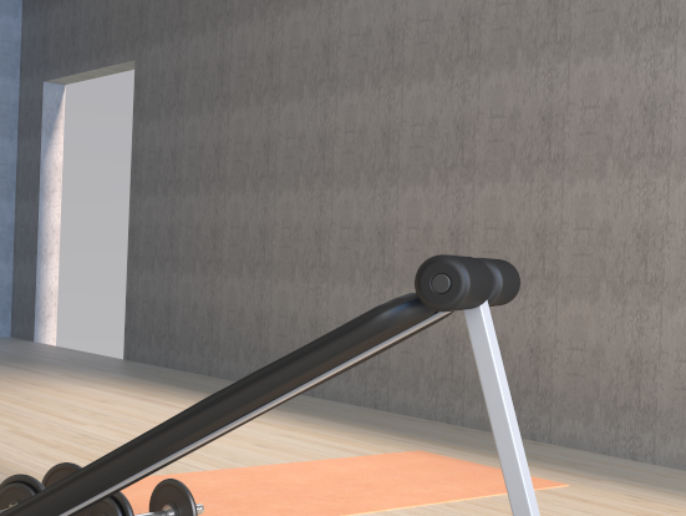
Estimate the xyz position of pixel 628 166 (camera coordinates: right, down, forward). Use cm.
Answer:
(113, -36, 452)

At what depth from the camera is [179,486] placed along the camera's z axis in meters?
2.69

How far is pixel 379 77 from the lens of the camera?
565 centimetres

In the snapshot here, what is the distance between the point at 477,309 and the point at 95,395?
4.10m

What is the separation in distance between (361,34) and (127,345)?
9.55 ft

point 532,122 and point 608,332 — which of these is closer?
point 608,332

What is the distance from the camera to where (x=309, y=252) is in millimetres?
6020

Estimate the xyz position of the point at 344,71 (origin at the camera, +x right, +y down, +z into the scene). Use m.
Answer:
(0.00, -0.98, 5.86)

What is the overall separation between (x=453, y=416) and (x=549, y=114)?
1.44m

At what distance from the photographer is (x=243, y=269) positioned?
6481 mm

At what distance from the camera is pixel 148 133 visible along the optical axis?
736 centimetres

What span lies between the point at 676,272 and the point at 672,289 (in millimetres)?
68

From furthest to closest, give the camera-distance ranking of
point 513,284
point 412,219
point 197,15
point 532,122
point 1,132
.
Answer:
point 1,132
point 197,15
point 412,219
point 532,122
point 513,284

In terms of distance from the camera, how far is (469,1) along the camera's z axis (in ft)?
17.1

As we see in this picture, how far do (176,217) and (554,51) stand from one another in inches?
120

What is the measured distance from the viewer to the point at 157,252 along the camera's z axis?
23.7 ft

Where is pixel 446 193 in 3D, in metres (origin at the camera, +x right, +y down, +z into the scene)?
(0.48, -0.30, 5.27)

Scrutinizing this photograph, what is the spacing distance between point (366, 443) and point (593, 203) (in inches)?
53.2

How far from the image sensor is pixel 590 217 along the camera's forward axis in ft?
15.2

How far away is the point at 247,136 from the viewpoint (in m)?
6.50

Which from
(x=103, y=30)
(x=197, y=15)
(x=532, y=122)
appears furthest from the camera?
(x=103, y=30)

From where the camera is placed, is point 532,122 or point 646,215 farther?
point 532,122

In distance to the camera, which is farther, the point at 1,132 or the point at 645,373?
the point at 1,132
